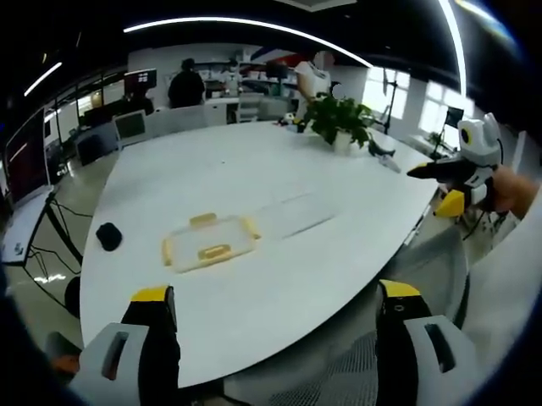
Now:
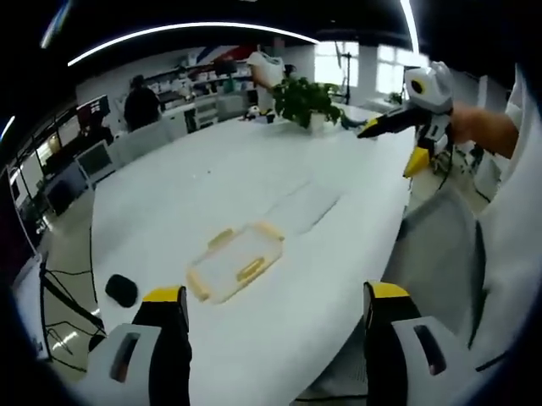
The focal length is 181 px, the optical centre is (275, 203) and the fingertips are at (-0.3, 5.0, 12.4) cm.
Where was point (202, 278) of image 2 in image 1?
[173, 247]
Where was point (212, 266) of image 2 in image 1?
[186, 240]
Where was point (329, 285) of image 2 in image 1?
[286, 291]
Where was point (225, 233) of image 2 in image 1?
[208, 216]
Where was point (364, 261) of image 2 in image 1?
[334, 282]
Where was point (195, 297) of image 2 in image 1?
[161, 261]
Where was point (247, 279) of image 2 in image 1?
[209, 260]
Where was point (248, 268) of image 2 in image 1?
[210, 250]
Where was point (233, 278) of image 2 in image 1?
[195, 255]
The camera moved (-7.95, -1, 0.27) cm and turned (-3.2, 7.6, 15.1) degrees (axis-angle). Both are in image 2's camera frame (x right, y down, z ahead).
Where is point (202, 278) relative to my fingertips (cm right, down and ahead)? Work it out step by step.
In image 1: (173, 247)
Lens distortion: too large to triangulate
Estimated depth ≈ 29.6 cm
Right of the camera ≈ -13.7 cm
Down from the camera ≈ 13.9 cm
From the fingertips = (right, down, depth) - fingertips = (-13.7, 13.9, 29.6) - (-0.3, 5.0, 12.4) = (-13.4, 8.9, 17.2) cm
Is that point where the fingertips would close? no
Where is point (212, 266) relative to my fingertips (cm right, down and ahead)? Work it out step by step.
In image 1: (186, 240)
Lens distortion: too large to triangulate
Estimated depth ≈ 31.8 cm
Right of the camera ≈ -12.2 cm
Down from the camera ≈ 12.0 cm
From the fingertips = (right, down, depth) - fingertips = (-12.2, 12.0, 31.8) - (-0.3, 5.0, 12.4) = (-11.9, 7.0, 19.4) cm
Is that point where the fingertips would close? no
